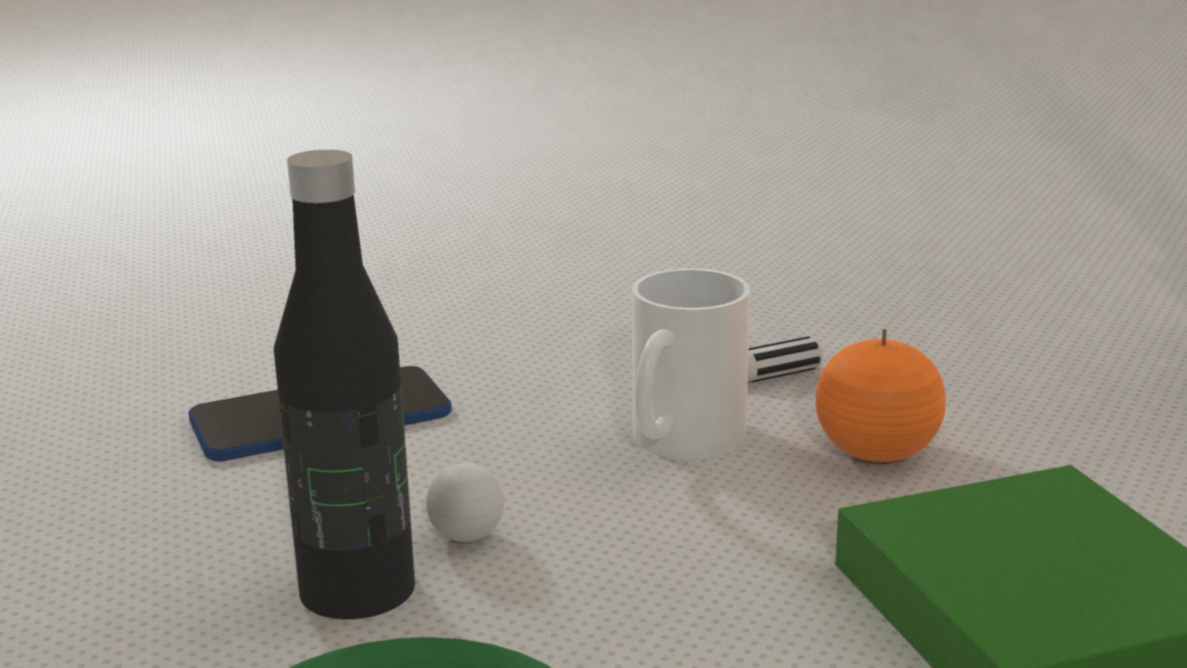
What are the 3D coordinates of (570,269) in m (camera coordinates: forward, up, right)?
(1.223, 0.053, -0.019)

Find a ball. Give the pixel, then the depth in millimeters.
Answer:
(465, 503), 793 millimeters

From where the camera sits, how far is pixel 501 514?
2.657 feet

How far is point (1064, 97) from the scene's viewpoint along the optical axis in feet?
5.738

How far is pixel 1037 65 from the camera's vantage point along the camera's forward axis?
1.913 m

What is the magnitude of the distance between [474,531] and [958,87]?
1198 mm

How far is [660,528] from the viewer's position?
2.716 feet

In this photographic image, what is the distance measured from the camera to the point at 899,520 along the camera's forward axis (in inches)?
29.96

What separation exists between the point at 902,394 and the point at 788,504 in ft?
0.302

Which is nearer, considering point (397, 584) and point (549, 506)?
point (397, 584)

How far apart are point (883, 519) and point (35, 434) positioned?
54.0cm

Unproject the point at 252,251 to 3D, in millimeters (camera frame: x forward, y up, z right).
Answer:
(1279, 71, -293)

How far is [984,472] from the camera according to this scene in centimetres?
88.3

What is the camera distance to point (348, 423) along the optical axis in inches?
27.85

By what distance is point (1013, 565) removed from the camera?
2.359ft

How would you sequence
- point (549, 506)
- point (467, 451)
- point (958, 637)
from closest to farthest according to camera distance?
point (958, 637) → point (549, 506) → point (467, 451)

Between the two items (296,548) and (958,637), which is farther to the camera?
(296,548)

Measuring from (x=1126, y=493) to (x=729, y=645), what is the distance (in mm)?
282
